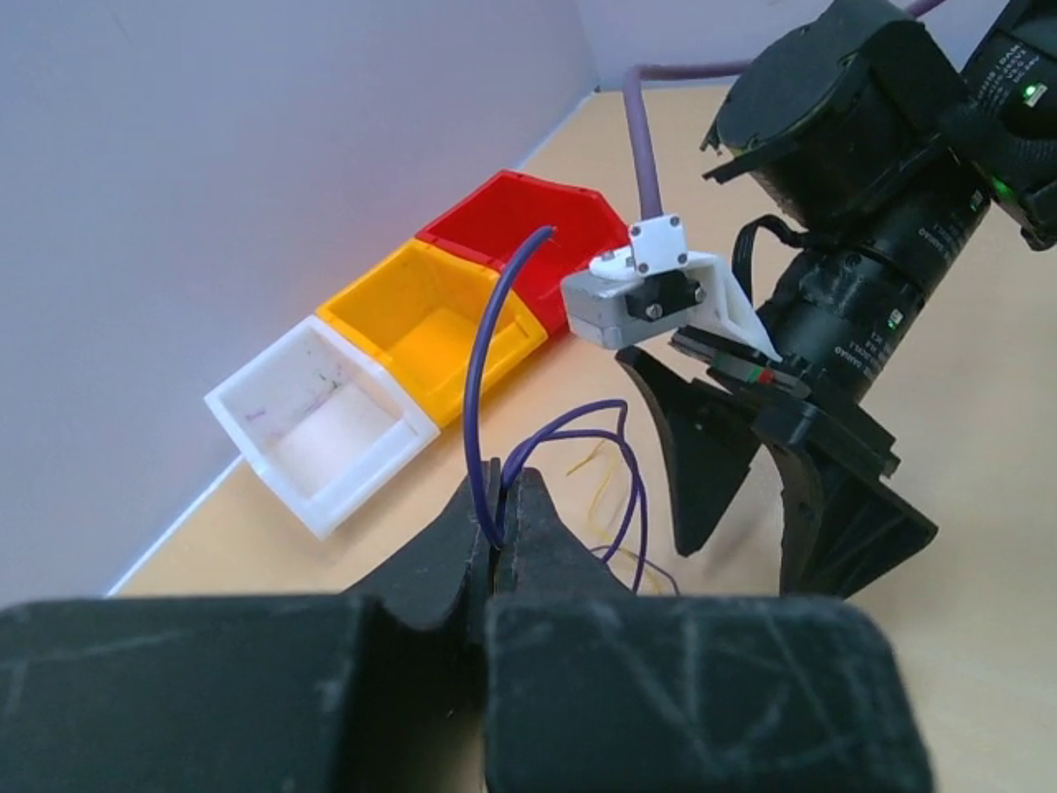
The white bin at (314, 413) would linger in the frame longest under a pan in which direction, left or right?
Left
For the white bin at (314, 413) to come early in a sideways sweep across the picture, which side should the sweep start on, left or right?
Left
